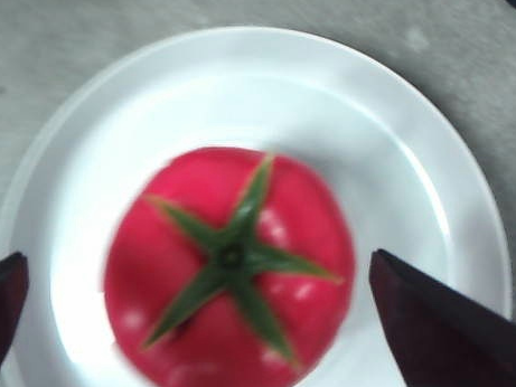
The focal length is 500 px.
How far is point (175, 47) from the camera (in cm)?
20.6
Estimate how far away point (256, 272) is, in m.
0.14
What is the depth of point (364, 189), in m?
0.19
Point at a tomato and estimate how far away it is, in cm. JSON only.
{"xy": [231, 262], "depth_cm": 13.7}
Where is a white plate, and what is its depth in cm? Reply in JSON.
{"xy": [296, 94], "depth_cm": 20.2}
